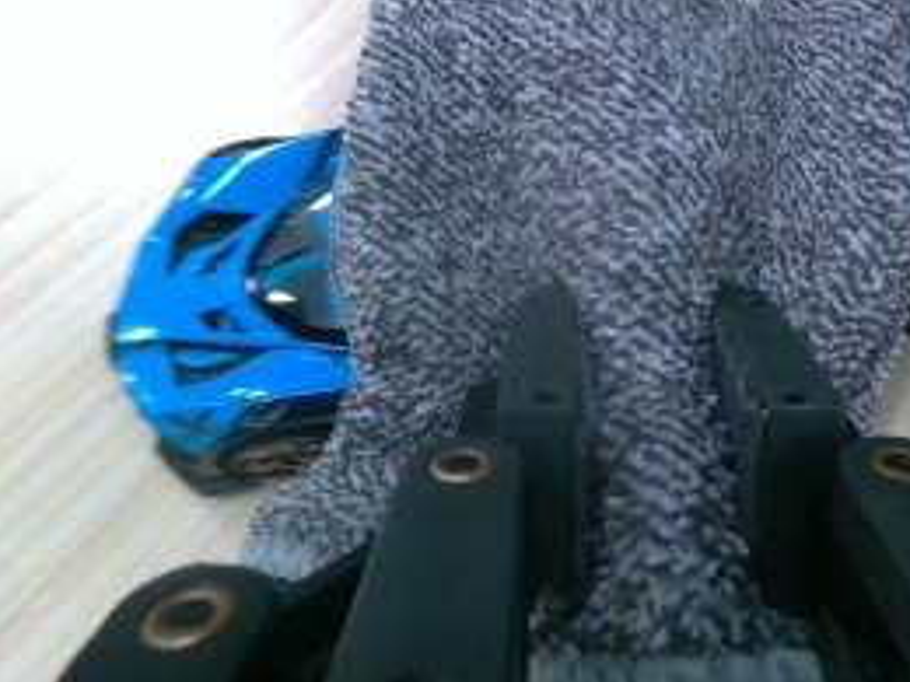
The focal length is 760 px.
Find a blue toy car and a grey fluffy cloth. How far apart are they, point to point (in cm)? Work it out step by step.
Blue toy car: pixel (229, 354), depth ≈ 13.9 cm
Grey fluffy cloth: pixel (642, 124), depth ≈ 10.6 cm
Gap in the image plane ≈ 8.0 cm
Depth gap = 13.9 - 10.6 = 3.3 cm
Total distance = sqrt(gap in the image plane^2 + depth gap^2) = sqrt(8.0^2 + 3.3^2) = 8.7 cm
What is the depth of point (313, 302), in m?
0.142
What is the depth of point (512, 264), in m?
0.109
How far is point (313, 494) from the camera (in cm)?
9.9
